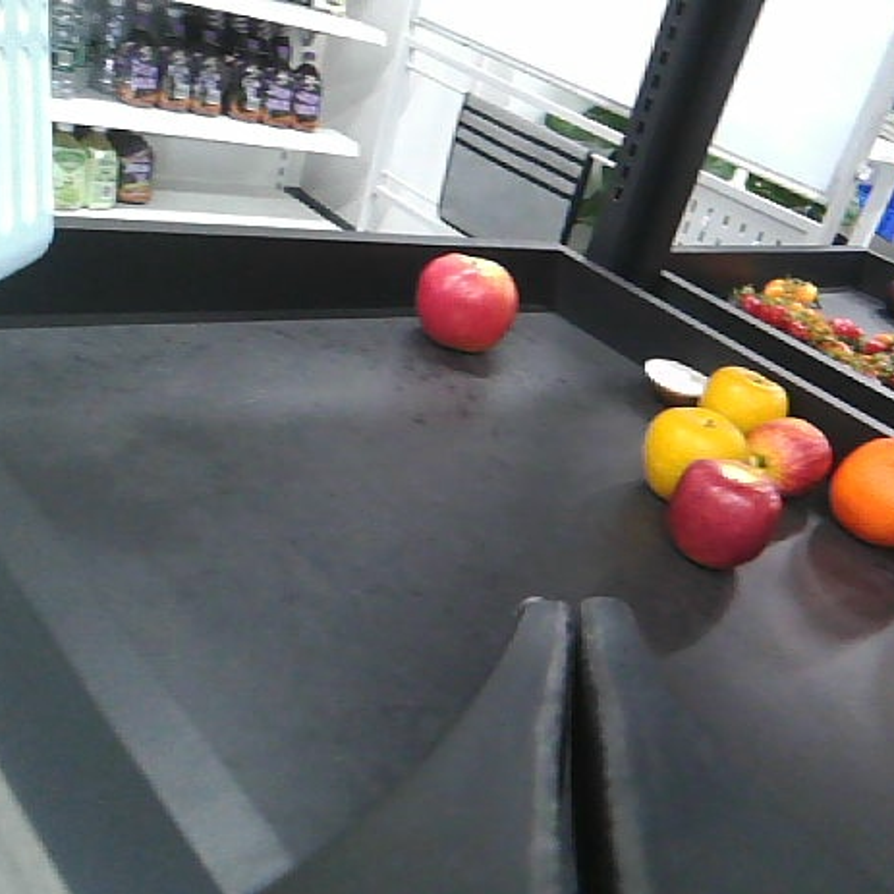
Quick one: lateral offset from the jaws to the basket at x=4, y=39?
left 203 mm

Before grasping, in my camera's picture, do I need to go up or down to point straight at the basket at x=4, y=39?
up

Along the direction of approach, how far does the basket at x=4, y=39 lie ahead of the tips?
about 278 mm

